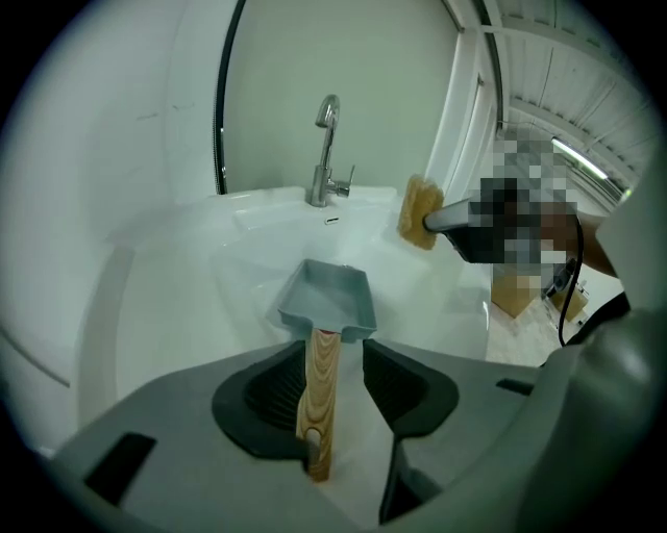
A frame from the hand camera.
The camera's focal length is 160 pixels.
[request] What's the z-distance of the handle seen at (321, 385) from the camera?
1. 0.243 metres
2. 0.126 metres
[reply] 2. 0.126 metres
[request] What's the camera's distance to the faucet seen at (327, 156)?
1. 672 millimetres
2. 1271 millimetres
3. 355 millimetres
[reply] 3. 355 millimetres
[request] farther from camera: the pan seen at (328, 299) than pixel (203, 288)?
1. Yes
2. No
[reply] 1. Yes
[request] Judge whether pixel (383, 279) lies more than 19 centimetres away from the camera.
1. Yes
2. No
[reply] 1. Yes
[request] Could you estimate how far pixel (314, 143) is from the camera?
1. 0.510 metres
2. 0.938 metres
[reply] 1. 0.510 metres
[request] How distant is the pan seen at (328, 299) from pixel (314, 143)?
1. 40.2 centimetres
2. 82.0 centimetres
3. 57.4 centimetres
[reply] 3. 57.4 centimetres
